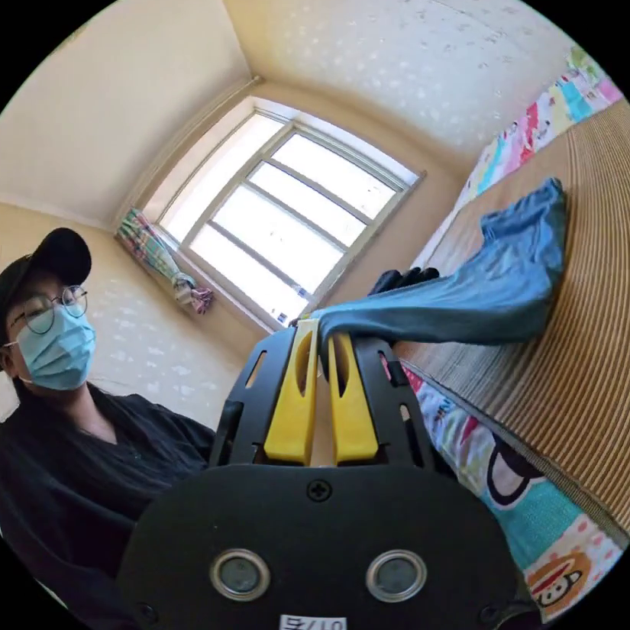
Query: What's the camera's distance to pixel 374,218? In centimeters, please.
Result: Looks like 164 cm.
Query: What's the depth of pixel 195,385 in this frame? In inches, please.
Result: About 41 in.
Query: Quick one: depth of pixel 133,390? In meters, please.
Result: Pixel 133,390 sits about 0.69 m away.
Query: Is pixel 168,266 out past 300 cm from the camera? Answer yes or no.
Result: no
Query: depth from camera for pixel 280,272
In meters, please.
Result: Estimated at 1.70 m.
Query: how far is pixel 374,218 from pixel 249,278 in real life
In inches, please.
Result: Straight line: 45 in.
